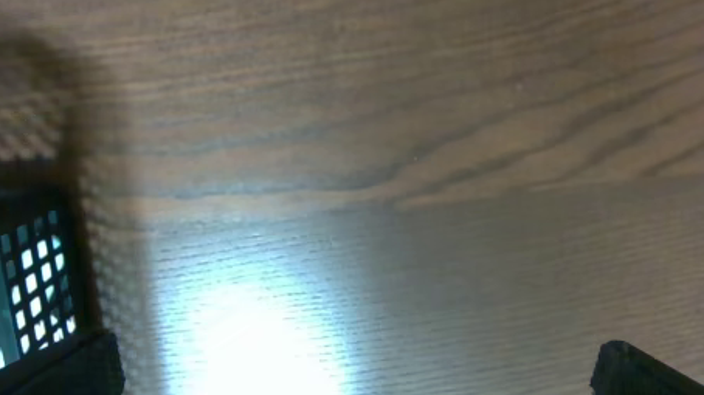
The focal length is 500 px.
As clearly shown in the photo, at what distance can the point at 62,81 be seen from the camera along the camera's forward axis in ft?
0.901

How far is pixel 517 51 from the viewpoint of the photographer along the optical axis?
27.5cm

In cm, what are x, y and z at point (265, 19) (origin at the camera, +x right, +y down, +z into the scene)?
(-4.6, -9.6, 26.9)

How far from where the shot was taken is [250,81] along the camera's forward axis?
27.6 cm

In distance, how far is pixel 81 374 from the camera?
0.085 m

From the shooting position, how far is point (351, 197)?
29.1 centimetres

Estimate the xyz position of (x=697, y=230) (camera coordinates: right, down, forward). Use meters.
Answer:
(0.207, 0.019, 0.299)

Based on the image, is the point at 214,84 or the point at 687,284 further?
the point at 687,284

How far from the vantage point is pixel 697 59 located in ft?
0.907

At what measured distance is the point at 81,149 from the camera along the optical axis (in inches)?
11.14

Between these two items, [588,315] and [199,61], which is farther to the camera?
[588,315]

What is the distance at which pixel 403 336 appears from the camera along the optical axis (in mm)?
311

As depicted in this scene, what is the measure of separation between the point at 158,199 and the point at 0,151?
0.092 meters

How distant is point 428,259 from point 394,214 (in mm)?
35

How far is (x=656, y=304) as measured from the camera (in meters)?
0.309

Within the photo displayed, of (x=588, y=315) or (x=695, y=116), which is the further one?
(x=588, y=315)

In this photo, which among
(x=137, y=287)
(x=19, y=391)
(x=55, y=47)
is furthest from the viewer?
(x=137, y=287)

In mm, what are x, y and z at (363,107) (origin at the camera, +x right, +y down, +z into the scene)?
(7, -50, 280)

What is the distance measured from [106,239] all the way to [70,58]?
4.09 inches

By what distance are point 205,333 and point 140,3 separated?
194 mm

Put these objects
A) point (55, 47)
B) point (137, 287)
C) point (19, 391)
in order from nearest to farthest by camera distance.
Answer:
point (19, 391)
point (55, 47)
point (137, 287)

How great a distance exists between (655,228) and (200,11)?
0.948ft

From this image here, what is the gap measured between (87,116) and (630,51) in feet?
0.996
